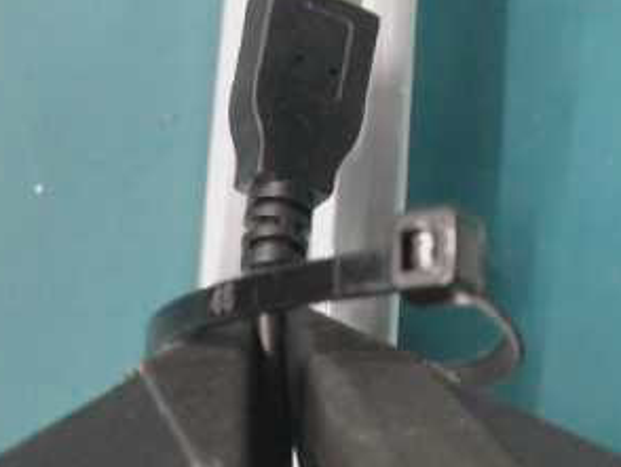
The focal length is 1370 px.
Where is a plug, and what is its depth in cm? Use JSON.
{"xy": [307, 49], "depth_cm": 16.2}
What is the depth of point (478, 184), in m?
0.232
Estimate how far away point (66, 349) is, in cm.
22.3
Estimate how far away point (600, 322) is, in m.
0.226
